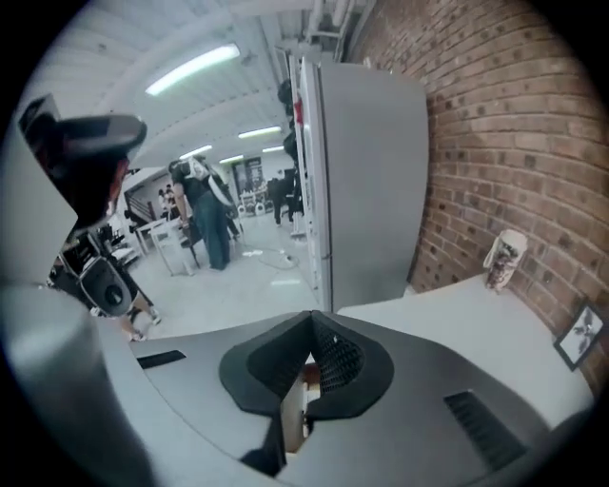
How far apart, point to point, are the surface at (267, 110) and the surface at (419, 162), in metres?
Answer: ~3.97 meters
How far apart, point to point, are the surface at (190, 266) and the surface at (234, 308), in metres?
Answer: ~1.36 meters
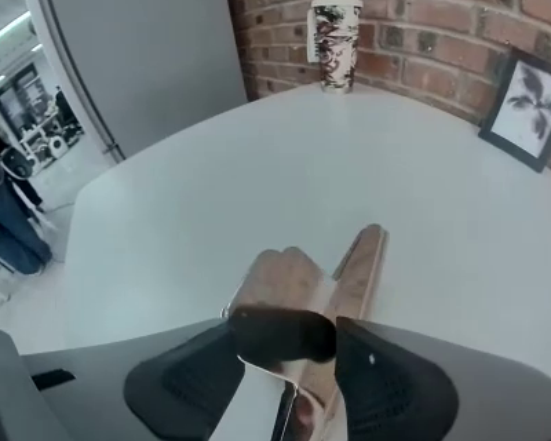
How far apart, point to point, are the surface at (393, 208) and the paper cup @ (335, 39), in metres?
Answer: ~0.32 meters
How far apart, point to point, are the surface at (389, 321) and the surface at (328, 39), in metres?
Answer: ~0.41 meters
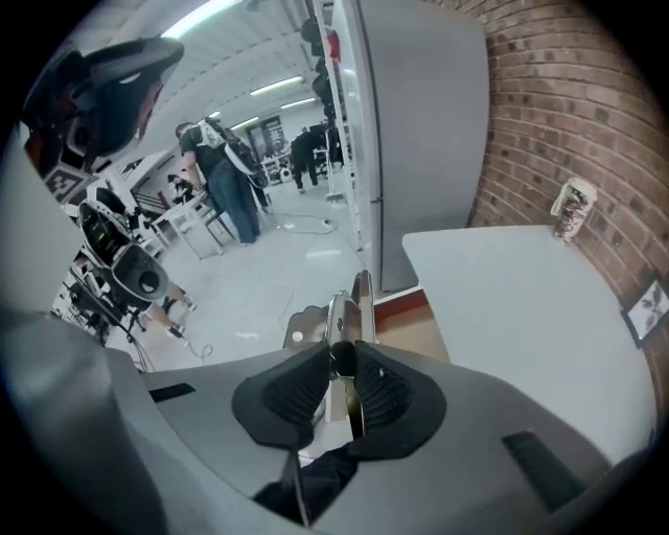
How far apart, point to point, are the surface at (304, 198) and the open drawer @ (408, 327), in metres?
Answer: ~2.71 meters
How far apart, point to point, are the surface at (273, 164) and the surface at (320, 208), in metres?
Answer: ~2.50 meters
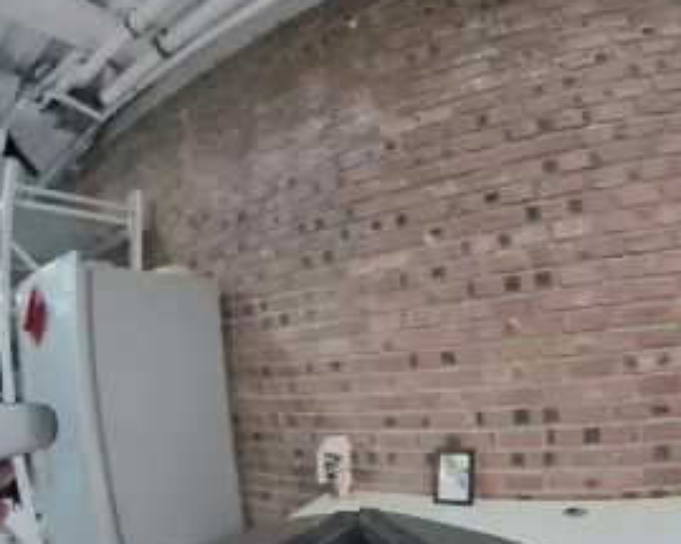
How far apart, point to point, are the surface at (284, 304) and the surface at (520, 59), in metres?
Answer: ~1.05 meters
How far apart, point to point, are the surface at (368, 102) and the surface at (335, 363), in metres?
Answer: ~0.84 meters
